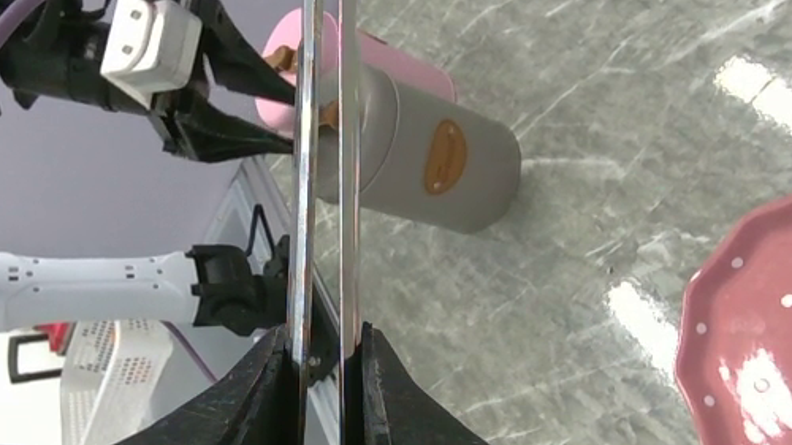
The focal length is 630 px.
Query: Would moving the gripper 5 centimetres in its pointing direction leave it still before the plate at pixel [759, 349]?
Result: yep
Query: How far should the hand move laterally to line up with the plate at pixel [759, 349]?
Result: It comes to 241 millimetres right.
